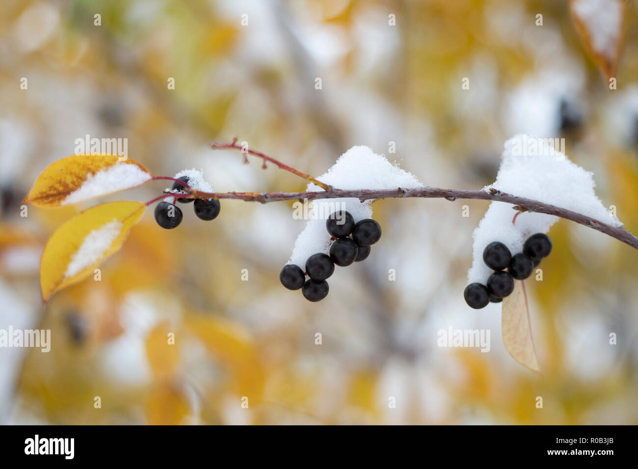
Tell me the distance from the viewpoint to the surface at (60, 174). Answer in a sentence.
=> Its depth is about 0.151 meters.
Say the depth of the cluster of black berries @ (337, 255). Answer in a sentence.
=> It's roughly 0.164 meters from the lens.
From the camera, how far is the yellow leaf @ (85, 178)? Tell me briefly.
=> 0.152 meters, roughly.
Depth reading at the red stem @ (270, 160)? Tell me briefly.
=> 0.151 meters.
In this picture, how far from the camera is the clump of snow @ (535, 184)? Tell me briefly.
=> Close to 0.164 meters.
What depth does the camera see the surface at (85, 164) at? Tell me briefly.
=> 0.152 meters from the camera.
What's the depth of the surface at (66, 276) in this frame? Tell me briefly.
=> Roughly 0.154 meters from the viewpoint.
